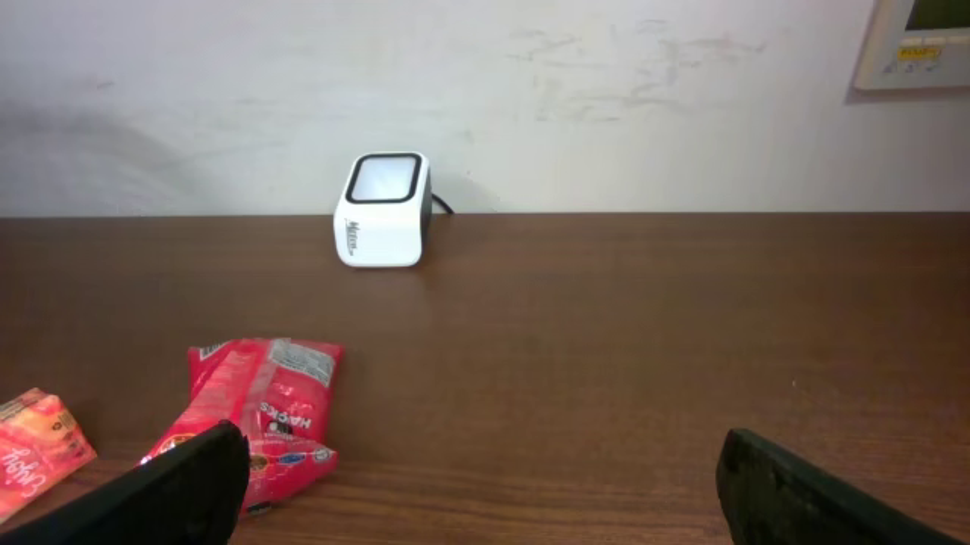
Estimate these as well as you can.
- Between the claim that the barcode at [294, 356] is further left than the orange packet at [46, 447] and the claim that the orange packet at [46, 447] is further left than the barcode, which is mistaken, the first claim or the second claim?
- The first claim.
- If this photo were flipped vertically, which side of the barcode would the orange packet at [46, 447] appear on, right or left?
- Left.
